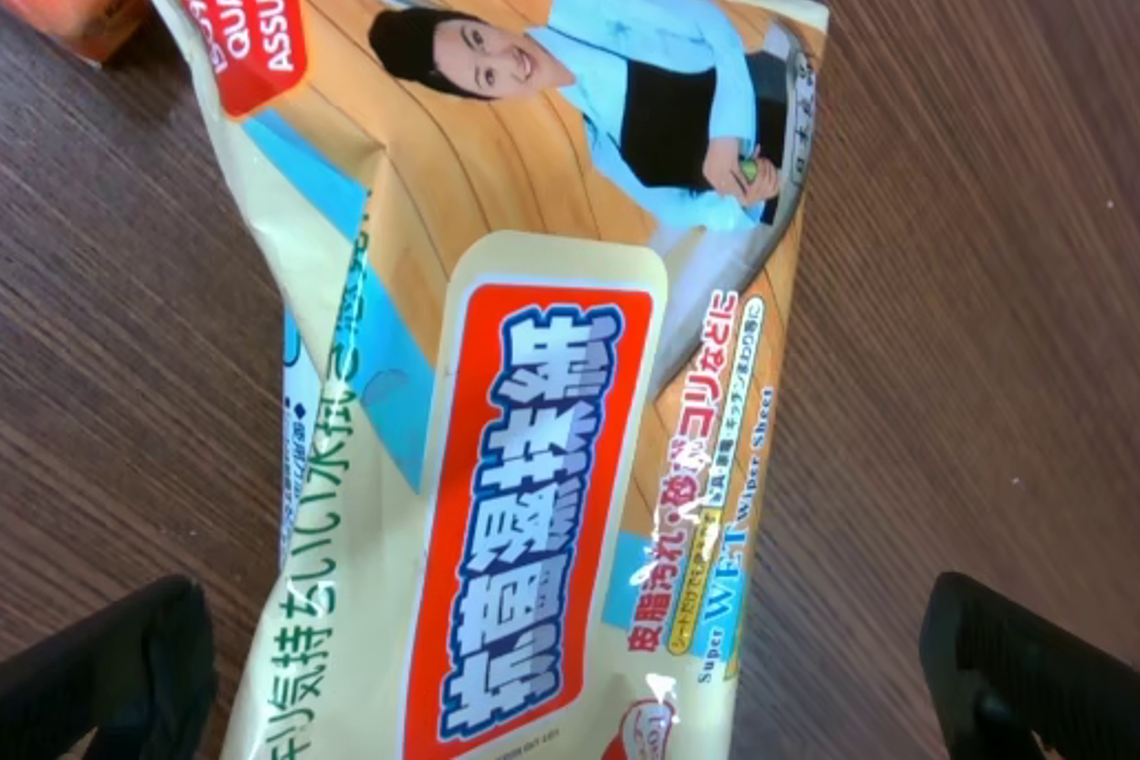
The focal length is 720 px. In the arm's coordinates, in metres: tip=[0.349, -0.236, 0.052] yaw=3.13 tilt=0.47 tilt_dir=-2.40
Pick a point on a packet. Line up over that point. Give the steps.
Packet: pixel (509, 133)
Spot straight below the gripper: (506, 544)
Offset right in the picture ≈ -0.002 m
Offset up in the picture ≈ 0.064 m
Picture right, in the arm's axes = (cos(yaw), sin(yaw)) = (cos(3.13), sin(3.13)) = (-1.000, 0.012)
Picture up, in the arm's axes = (-sin(yaw), cos(yaw)) = (-0.012, -1.000)
Move = offset right × picture right + offset up × picture up = -0.002 × (-1.000, 0.012) + 0.064 × (-0.012, -1.000) = (0.001, -0.064) m
Target = tip + move = (0.349, -0.236) + (0.001, -0.064) = (0.350, -0.300) m
Distance to move = √(0.001² + (-0.064)²) = 0.064 m
Lined up already (within 0.02 m)? 0.064 ≥ 0.02, so no
